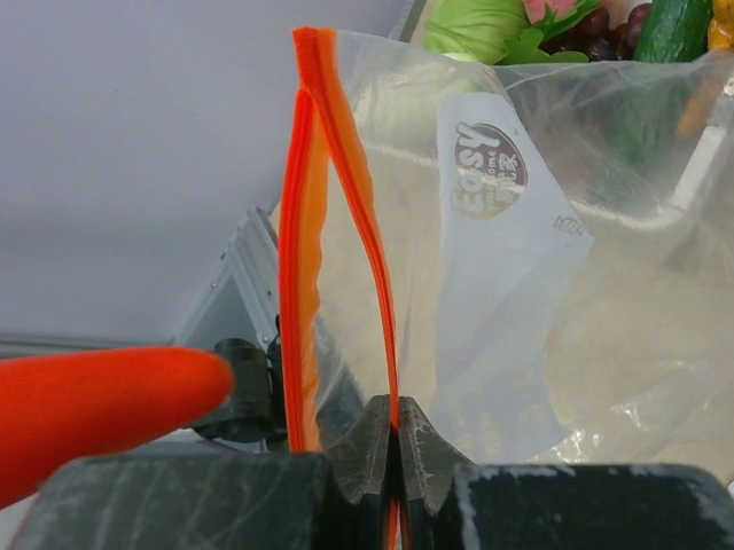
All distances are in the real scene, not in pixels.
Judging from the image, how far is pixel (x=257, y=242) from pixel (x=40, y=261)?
about 0.259 m
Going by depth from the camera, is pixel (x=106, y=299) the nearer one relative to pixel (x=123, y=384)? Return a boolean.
false
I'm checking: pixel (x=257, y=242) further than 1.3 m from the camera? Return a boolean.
false
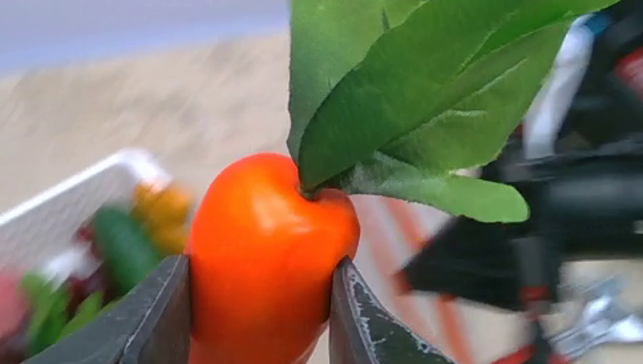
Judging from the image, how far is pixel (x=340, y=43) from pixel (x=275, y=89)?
about 0.557 m
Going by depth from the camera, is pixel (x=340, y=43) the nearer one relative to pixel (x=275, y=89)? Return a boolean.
true
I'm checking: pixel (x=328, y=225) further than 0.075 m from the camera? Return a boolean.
true
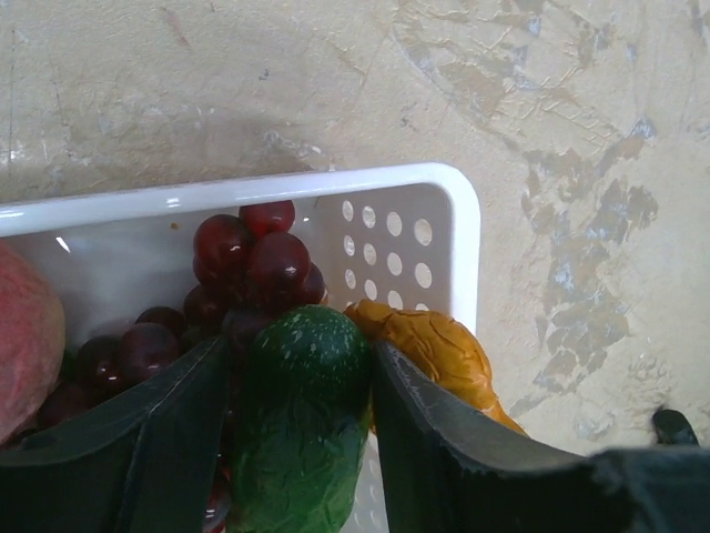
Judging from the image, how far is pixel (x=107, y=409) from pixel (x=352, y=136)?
about 0.159 m
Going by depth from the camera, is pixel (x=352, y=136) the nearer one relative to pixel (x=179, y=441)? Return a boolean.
false
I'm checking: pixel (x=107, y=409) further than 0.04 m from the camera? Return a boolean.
true
